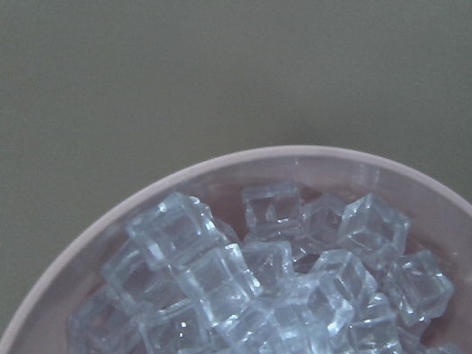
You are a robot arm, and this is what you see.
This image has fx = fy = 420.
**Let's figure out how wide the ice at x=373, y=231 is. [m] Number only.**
0.032

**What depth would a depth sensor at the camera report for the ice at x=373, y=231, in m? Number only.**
0.184

